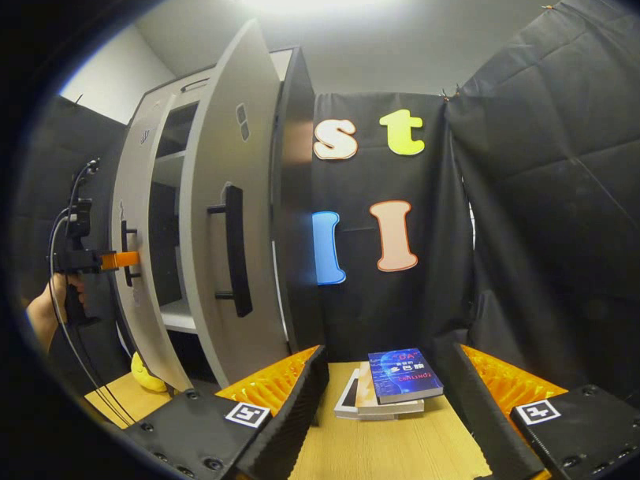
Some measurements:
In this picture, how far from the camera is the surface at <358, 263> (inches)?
Close to 39.7 inches.
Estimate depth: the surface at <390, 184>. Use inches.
Maybe 39.7 inches.
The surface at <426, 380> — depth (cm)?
Estimated at 53.3 centimetres.
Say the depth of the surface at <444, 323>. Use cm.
Around 94.0 centimetres.
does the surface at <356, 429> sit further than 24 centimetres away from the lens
yes
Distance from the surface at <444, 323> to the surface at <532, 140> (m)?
I get 0.883 metres.
